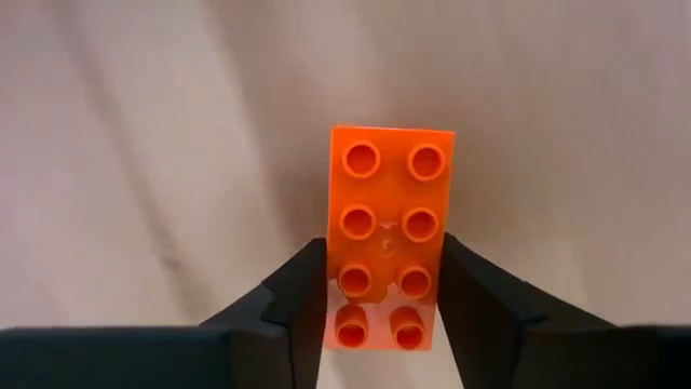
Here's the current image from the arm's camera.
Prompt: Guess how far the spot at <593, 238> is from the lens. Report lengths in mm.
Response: 117 mm

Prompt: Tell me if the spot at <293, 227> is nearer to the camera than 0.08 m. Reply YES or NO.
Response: NO

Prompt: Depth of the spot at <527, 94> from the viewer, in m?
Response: 0.110 m

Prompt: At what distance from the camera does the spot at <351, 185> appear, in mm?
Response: 94 mm

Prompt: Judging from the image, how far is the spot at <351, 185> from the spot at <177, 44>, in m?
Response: 0.074 m

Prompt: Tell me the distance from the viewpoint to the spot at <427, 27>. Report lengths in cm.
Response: 10.8 cm

